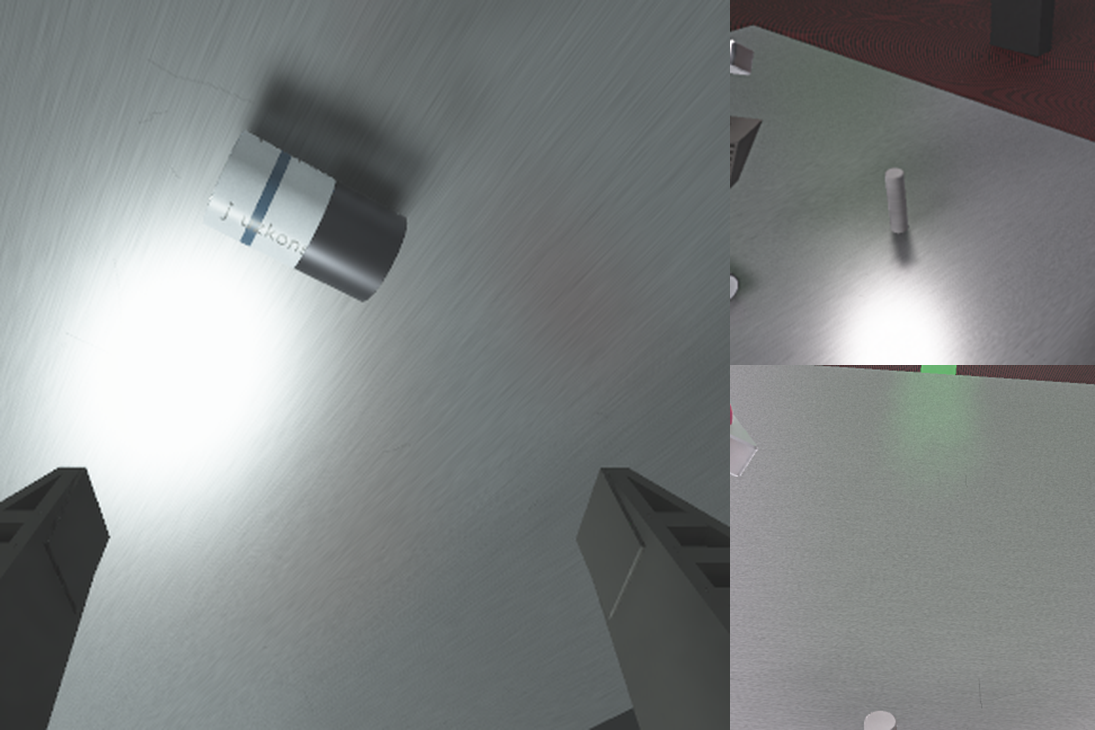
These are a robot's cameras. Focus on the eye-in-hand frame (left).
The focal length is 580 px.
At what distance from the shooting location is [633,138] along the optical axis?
0.651 feet

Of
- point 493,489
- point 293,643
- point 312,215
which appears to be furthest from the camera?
point 293,643

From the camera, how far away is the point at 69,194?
8.16 inches

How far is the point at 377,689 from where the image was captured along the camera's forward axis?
410 millimetres

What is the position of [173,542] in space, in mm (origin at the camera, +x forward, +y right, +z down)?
(321, -109, 101)

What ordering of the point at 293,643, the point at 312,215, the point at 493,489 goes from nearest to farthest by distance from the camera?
the point at 312,215 < the point at 493,489 < the point at 293,643

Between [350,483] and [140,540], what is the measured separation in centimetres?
13.0

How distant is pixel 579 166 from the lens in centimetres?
20.4

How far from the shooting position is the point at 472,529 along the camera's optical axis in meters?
0.311

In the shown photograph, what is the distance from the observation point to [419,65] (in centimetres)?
18.5

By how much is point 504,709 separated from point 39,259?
420 mm

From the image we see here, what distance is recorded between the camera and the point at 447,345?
0.804 feet

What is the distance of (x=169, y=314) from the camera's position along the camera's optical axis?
0.237m

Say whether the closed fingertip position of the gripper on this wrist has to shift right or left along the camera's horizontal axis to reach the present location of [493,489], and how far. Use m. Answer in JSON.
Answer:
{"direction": "right", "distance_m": 0.068}

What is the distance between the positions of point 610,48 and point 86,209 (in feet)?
0.610

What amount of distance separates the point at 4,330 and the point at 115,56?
0.419 ft

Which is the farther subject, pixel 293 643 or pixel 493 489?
pixel 293 643

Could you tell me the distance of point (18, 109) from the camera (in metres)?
0.190

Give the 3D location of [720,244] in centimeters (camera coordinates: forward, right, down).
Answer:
(22.0, 12.8, -4.4)

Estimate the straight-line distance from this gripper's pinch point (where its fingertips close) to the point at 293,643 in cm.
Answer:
32.4

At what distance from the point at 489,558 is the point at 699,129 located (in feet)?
0.744

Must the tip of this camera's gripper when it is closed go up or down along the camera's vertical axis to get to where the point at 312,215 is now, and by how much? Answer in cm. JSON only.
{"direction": "up", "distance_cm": 7.1}

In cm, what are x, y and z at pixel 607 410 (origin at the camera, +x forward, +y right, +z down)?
(26.5, 10.7, 2.0)

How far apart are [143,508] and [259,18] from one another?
241mm
